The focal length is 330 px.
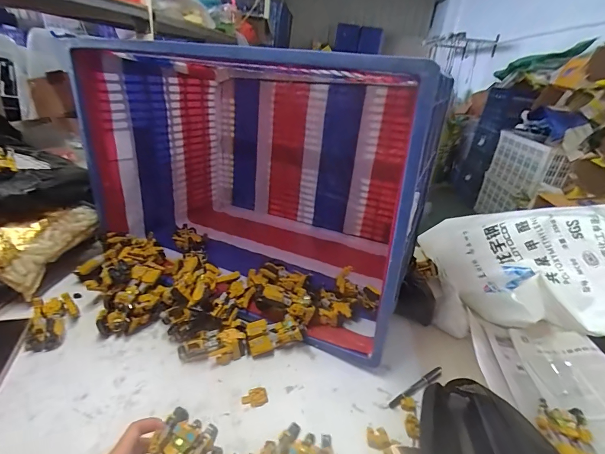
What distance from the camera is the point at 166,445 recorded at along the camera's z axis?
1.208 feet

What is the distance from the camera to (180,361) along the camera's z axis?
547 millimetres

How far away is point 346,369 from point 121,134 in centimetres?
62.0

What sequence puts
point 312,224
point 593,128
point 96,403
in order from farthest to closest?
point 593,128 > point 312,224 > point 96,403

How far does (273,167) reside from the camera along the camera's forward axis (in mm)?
938

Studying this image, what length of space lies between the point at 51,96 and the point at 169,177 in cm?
51.6

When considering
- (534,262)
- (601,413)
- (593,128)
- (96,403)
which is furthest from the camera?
(593,128)

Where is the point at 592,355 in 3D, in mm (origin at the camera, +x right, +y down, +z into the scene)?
(550, 243, 633)

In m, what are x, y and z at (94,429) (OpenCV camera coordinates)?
(-0.271, 0.264, 0.432)

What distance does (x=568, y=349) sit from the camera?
65.4 centimetres

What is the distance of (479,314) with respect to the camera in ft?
2.432

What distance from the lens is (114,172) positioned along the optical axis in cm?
69.1

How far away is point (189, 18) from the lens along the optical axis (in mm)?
966

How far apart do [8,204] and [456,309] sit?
2.748 feet

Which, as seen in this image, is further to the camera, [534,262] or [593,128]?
[593,128]

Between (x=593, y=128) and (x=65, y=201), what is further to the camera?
(x=593, y=128)

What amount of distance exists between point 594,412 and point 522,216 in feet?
1.274

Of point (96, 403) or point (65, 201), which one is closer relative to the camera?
point (96, 403)

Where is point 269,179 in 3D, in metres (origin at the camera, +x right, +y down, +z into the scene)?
(-0.095, -0.137, 0.962)

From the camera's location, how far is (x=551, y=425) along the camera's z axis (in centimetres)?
49.6

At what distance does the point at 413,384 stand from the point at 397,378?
2.6cm

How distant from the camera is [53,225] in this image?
60.4 cm

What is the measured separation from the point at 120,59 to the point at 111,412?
553 mm
